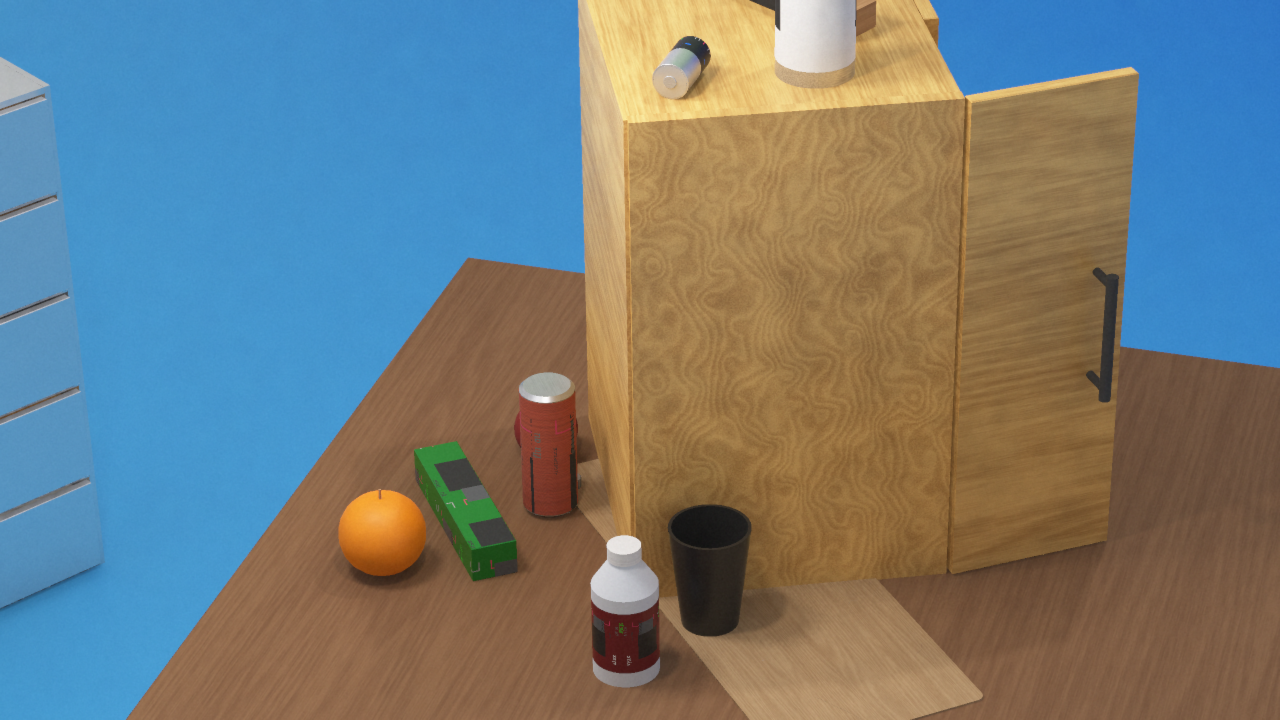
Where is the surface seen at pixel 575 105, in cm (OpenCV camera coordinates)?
(-11.6, -45.7, 585.8)

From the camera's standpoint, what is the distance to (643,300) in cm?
283.4

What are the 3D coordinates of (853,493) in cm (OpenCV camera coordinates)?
(19.4, 12.1, 296.5)

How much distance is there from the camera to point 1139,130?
18.827ft

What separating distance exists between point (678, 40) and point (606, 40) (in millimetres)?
64

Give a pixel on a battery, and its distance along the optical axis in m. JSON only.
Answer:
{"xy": [681, 67], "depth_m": 2.771}

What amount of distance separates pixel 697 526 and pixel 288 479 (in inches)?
75.62

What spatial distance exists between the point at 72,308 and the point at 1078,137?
1936mm

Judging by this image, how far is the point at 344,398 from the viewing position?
16.335ft

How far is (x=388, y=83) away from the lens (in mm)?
5949

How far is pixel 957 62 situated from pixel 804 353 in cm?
318.6

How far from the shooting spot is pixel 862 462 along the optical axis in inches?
116.11

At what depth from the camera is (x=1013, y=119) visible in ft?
9.180

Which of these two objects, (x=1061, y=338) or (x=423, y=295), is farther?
(x=423, y=295)

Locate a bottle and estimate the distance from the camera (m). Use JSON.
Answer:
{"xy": [625, 617], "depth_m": 2.837}

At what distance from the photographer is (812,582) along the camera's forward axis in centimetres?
300.7

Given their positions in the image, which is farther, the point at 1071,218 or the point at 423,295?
the point at 423,295

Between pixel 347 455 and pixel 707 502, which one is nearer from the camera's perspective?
pixel 707 502

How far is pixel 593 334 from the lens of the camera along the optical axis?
10.350ft
